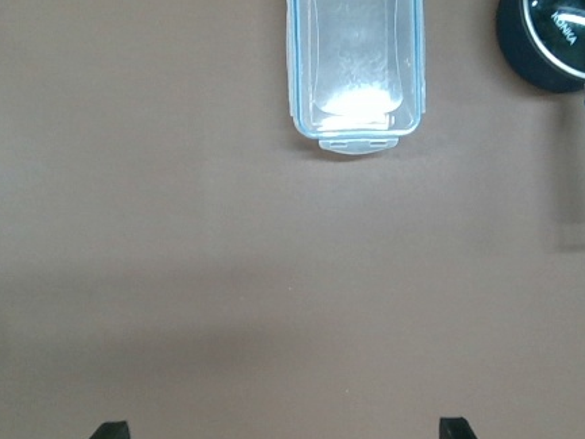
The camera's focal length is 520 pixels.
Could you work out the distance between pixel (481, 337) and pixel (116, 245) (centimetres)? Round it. about 45 cm
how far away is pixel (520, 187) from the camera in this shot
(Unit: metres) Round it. about 0.61 m
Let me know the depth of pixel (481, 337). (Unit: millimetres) about 617 mm
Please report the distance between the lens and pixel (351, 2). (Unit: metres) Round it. about 0.55 m
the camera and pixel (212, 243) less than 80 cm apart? yes
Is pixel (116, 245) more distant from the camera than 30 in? no
